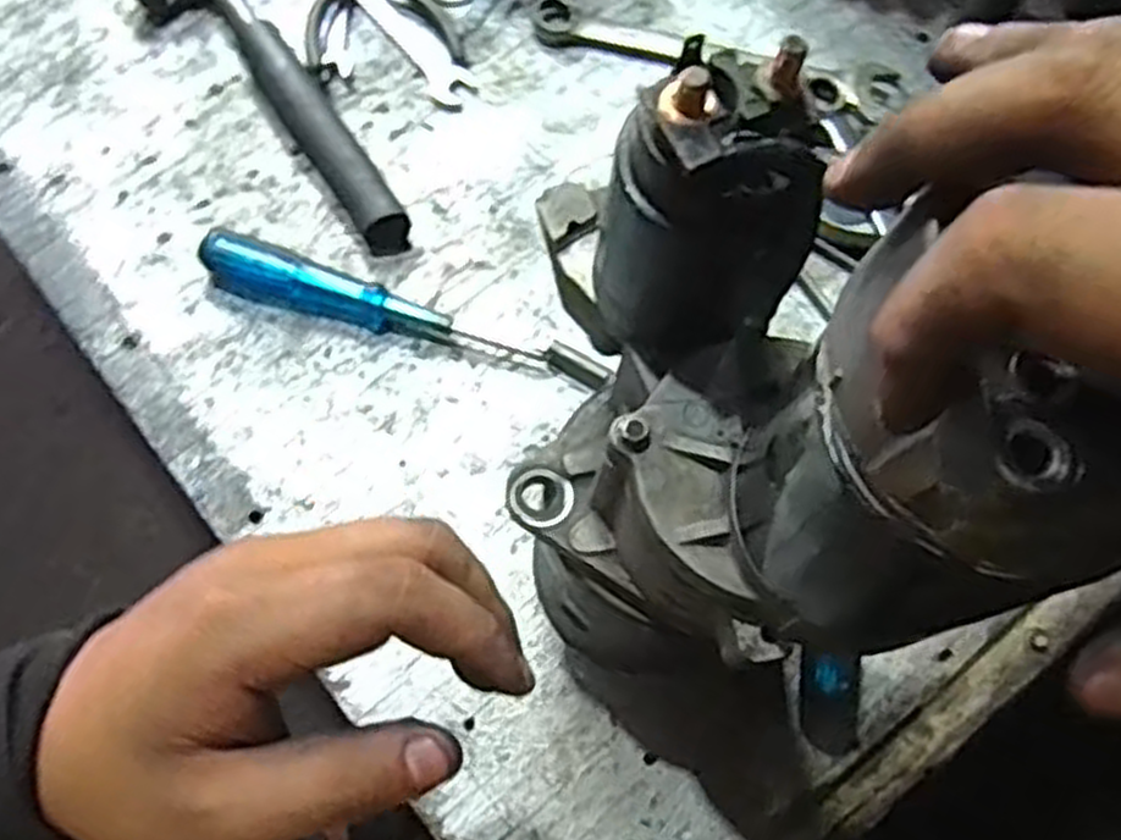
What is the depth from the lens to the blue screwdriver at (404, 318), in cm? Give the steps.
Edges: (199, 253), (599, 386)
Real size across the line of sight ≈ 22.9 cm
Apparent size = √((599 - 199)² + (386 - 253)²) = 422 px
Focal length ≈ 960 px
Distance = focal length · real size / apparent size = 960 · 22.9 / 422 = 52.1 cm
